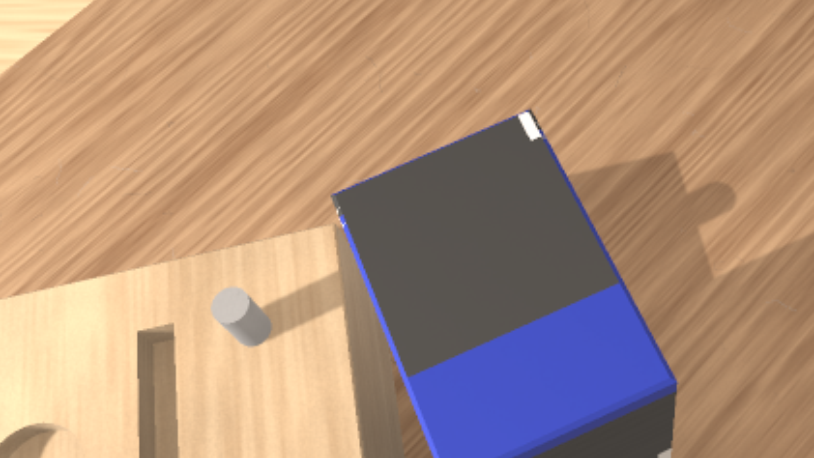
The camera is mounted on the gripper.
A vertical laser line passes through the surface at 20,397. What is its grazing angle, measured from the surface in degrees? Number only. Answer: 90
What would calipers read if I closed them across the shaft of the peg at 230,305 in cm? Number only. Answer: 1
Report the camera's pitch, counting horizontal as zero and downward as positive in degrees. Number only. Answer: 61
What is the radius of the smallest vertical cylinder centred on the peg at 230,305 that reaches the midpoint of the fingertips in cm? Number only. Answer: 10
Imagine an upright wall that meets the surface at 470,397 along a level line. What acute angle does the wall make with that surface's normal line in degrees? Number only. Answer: 0
